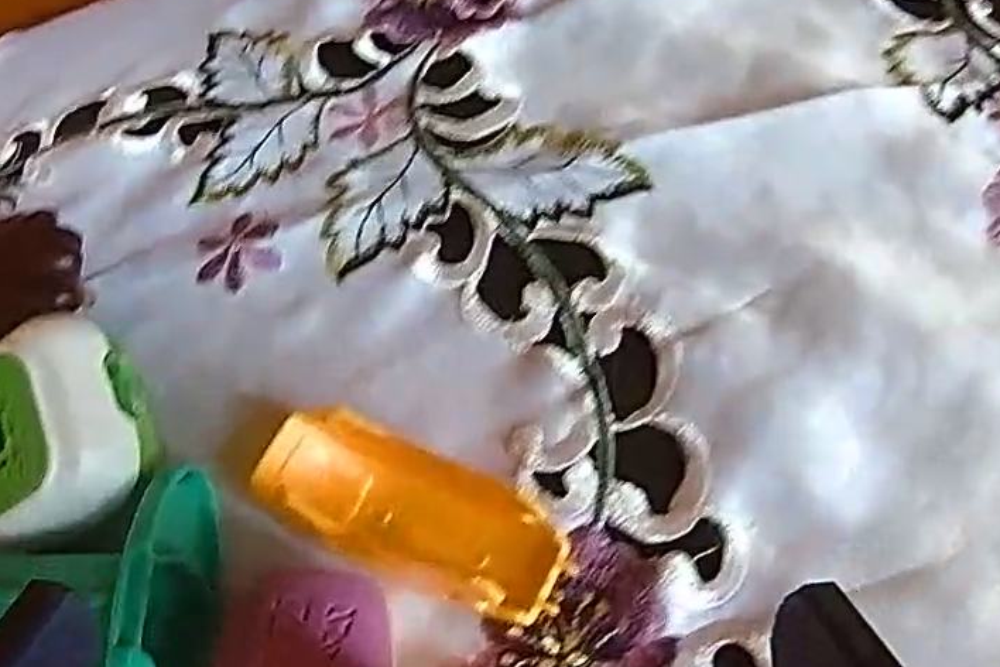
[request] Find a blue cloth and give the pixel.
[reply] Not in frame
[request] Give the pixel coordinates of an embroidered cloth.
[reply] (804, 255)
